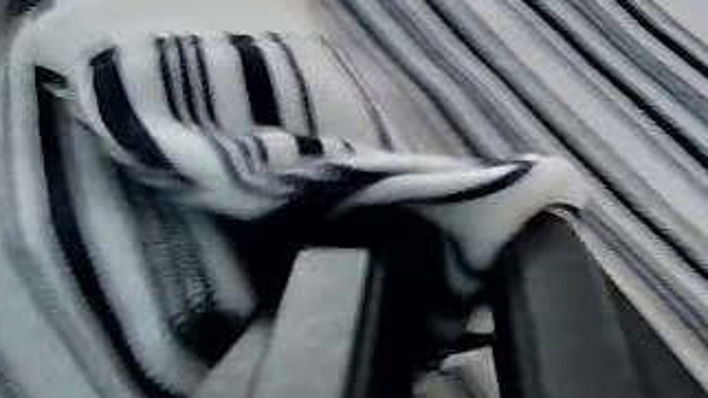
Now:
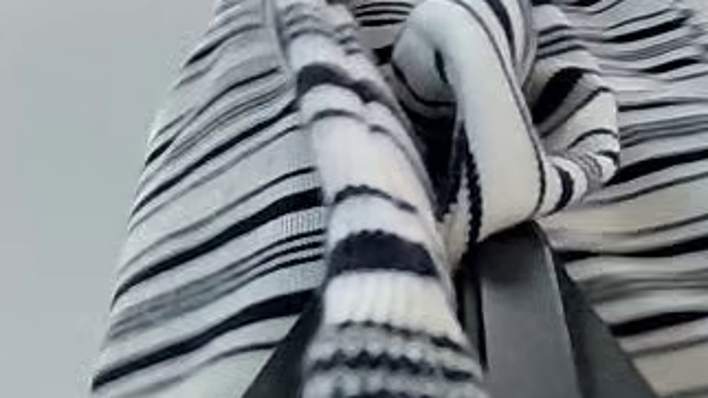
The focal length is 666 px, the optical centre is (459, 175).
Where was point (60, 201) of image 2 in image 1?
out of view
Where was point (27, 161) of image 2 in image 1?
out of view
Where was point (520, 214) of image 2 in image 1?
moved
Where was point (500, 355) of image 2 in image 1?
moved
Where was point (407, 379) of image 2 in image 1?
moved
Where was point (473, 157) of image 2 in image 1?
moved
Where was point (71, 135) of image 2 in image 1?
out of view
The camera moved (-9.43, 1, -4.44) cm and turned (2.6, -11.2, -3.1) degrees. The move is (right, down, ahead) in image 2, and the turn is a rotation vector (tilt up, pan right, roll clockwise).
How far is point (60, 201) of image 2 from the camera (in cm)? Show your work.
Same point in image 1: out of view, so can't triangulate
Depth by eye ≈ 19.0 cm
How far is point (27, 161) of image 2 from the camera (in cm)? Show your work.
Same point in image 1: out of view, so can't triangulate
Depth by eye ≈ 20.2 cm
